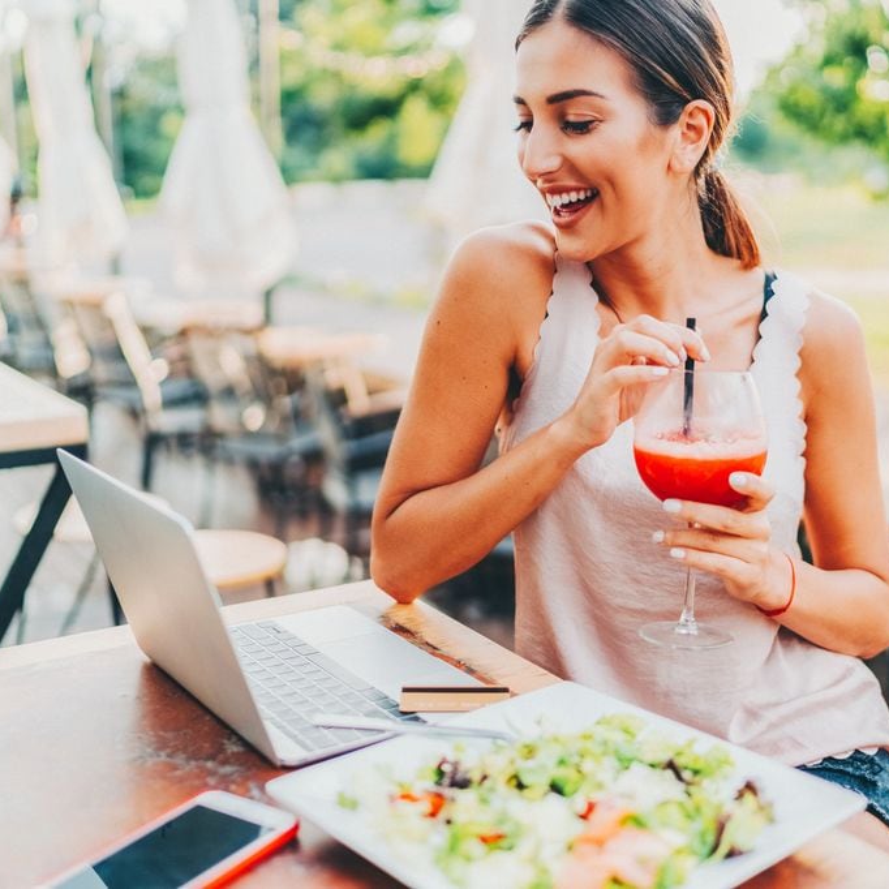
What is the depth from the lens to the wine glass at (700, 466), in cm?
116.2
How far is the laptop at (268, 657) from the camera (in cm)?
104.7
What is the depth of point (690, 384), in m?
1.16
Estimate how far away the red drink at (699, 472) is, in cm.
117.1
